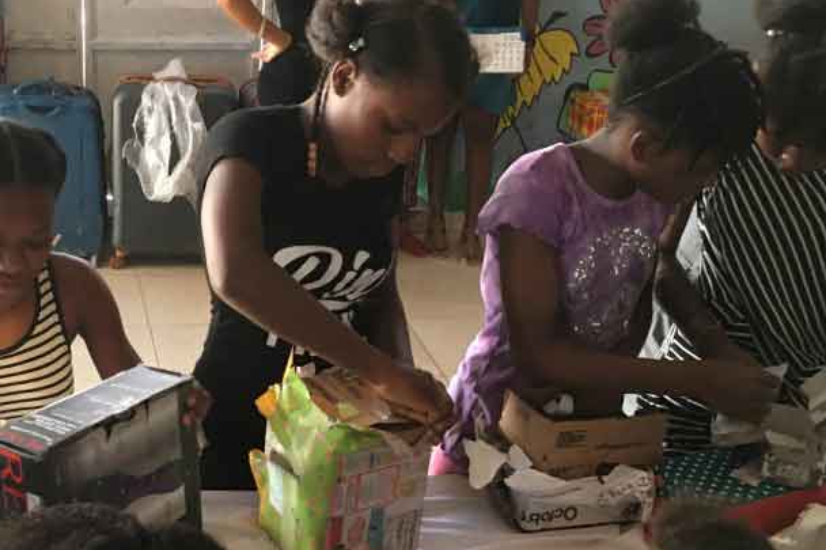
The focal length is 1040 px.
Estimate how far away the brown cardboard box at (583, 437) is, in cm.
156.4
